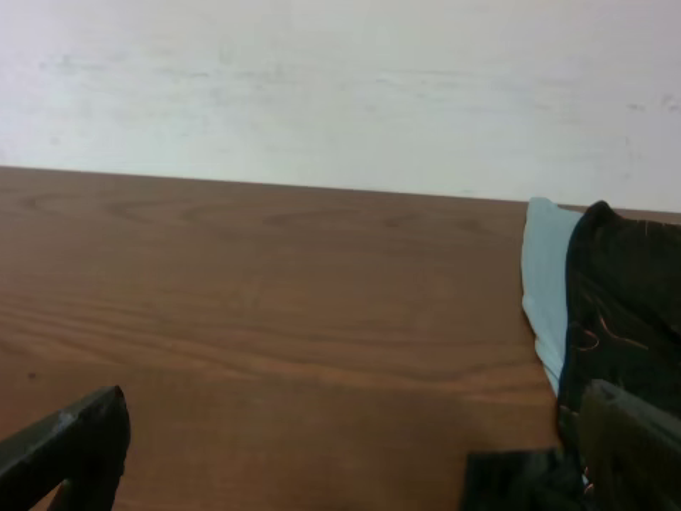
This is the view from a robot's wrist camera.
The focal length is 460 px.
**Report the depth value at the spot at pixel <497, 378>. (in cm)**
About 33.0 cm.

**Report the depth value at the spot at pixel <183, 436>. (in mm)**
About 284 mm.

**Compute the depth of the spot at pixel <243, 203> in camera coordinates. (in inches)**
About 22.5 in.

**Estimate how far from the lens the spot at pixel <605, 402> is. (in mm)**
About 85 mm.

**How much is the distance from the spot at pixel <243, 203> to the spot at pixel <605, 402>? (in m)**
About 0.524 m.

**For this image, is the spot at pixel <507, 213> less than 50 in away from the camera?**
Yes.

